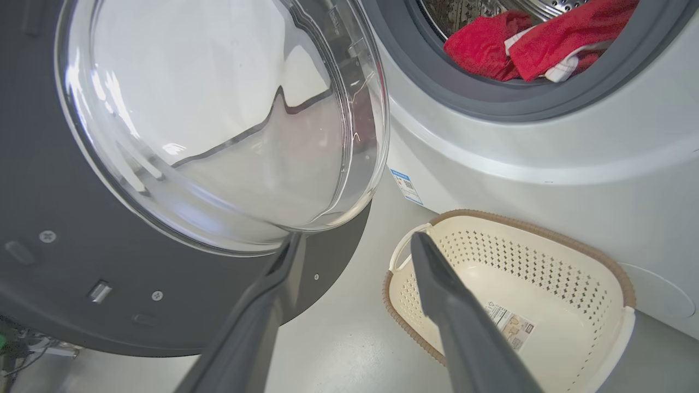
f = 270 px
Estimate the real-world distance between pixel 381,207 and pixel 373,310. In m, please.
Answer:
Roughly 0.289m
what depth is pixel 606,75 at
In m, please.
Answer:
Roughly 0.201m
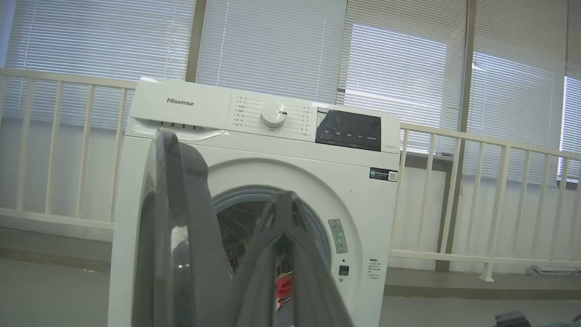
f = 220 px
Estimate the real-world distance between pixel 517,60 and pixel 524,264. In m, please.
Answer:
Roughly 1.325m
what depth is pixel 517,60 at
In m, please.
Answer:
Roughly 1.383m
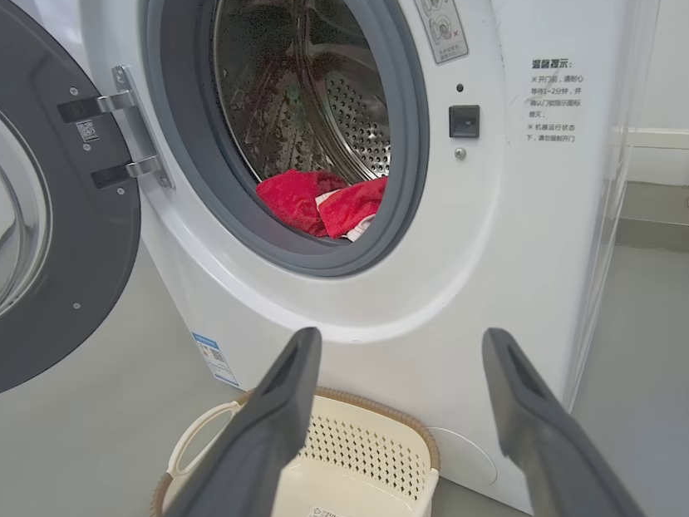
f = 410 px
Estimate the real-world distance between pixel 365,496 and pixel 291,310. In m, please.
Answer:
Roughly 0.256m
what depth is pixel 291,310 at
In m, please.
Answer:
Roughly 0.514m
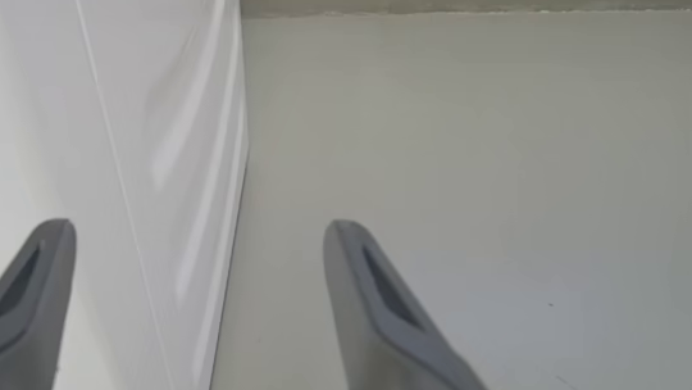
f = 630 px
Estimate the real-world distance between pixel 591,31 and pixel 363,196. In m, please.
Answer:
Roughly 0.444m
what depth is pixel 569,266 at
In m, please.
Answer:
Roughly 0.617m
